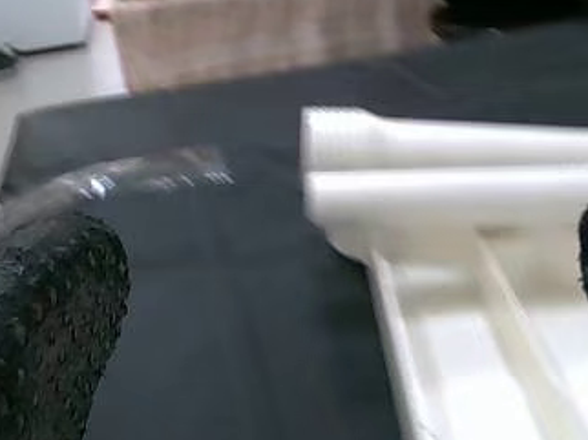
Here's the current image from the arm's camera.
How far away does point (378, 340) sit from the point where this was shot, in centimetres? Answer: About 33.3 centimeters.
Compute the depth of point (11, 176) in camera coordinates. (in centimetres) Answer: About 55.2 centimeters.
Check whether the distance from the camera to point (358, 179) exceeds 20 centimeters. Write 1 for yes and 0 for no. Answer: 1
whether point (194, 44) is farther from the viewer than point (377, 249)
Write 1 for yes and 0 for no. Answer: 1
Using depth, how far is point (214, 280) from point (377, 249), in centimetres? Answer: About 10.2 centimeters.
